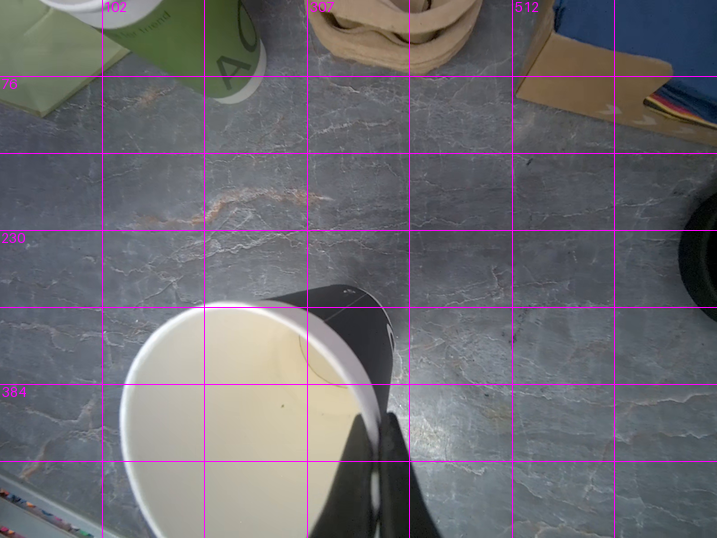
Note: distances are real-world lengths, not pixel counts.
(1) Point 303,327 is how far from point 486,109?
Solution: 20.1 cm
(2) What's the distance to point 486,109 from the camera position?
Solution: 20.6 cm
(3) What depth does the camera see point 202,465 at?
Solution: 11.8 cm
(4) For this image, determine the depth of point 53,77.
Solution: 25.8 cm
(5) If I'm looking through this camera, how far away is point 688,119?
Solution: 15.8 cm
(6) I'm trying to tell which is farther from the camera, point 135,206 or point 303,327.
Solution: point 135,206
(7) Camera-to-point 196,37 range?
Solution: 17.5 cm
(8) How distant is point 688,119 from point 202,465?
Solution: 28.7 cm
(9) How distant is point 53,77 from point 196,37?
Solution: 18.1 cm
